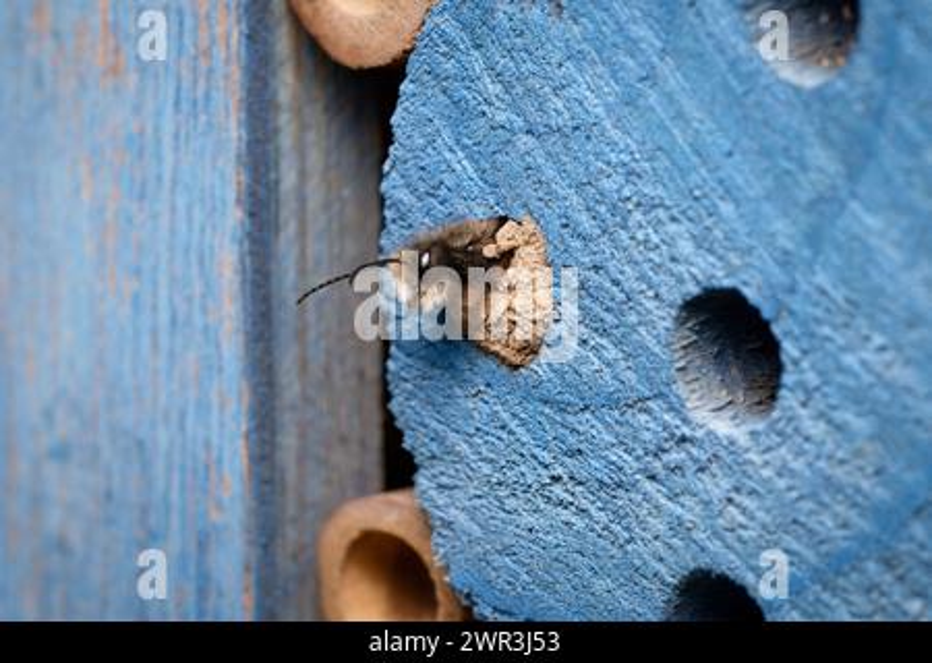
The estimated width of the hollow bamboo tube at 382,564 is 1.0 centimetres.
